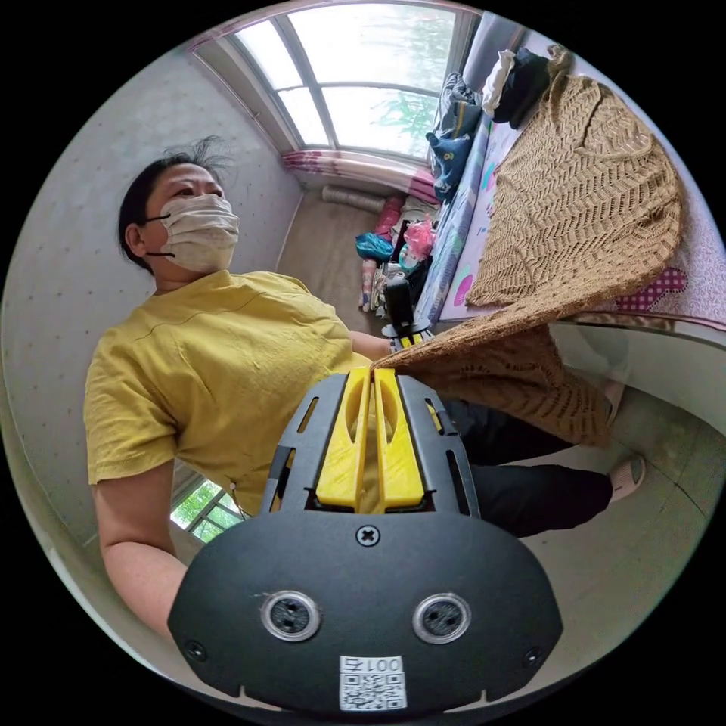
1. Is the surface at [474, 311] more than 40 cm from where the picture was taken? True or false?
True
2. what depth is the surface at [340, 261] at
Around 269.3 cm
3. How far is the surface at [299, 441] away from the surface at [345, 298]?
Around 291.7 cm
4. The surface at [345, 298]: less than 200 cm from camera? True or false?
False
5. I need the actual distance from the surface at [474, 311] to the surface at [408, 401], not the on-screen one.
Around 53.7 cm
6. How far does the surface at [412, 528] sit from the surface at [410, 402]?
Around 5.4 cm
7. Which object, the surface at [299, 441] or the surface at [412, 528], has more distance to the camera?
The surface at [299, 441]
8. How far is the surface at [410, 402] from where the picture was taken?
Around 9.1 cm
